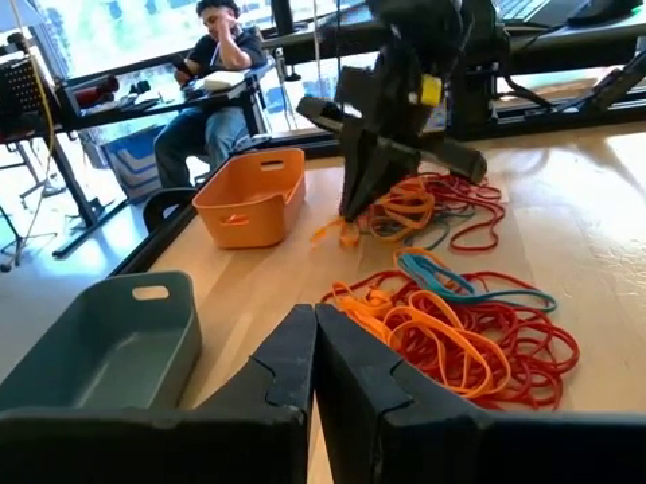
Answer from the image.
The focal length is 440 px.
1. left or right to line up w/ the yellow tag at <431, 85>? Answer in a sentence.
Relative to the end effector, the yellow tag at <431, 85> falls on the right.
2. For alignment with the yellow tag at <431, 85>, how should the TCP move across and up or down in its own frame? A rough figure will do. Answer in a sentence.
To center the yellow tag at <431, 85> on the tool axis, the gripper moves 11 centimetres right and 6 centimetres up.
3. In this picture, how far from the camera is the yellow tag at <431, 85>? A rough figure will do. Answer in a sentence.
The picture puts the yellow tag at <431, 85> at a depth of 35 centimetres.
